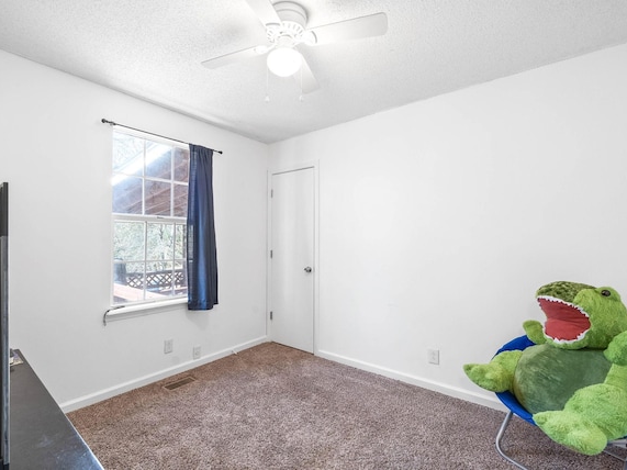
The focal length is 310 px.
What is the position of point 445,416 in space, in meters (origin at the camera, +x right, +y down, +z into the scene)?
(0.92, 1.26, 2.13)

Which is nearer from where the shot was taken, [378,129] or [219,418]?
[219,418]

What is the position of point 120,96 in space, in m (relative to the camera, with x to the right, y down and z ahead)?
(-1.53, -1.11, 2.58)

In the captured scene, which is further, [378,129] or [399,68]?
[378,129]

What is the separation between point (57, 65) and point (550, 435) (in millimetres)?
3474

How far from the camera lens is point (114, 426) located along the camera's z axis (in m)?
2.11

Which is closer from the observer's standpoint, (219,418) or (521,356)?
(521,356)

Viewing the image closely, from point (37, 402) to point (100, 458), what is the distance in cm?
114

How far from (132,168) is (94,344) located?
1.41 metres

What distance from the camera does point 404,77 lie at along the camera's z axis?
2.26m

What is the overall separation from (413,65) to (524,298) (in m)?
1.77

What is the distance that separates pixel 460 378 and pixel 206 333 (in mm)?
2329

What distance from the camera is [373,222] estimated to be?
2.90 meters

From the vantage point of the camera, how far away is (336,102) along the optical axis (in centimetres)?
268

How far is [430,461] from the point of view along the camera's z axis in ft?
5.61

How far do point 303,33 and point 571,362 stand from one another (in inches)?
84.3

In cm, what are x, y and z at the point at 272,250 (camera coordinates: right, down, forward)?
(-48, 19, 378)

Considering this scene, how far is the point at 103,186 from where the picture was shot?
2.50 meters

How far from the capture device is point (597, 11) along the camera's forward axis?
156 centimetres

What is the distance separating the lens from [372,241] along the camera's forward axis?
9.52 ft

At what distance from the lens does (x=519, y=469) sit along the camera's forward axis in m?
1.62

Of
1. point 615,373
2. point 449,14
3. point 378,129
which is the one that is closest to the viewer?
point 615,373

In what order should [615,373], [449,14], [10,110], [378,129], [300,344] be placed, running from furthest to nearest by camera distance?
[300,344]
[378,129]
[10,110]
[449,14]
[615,373]
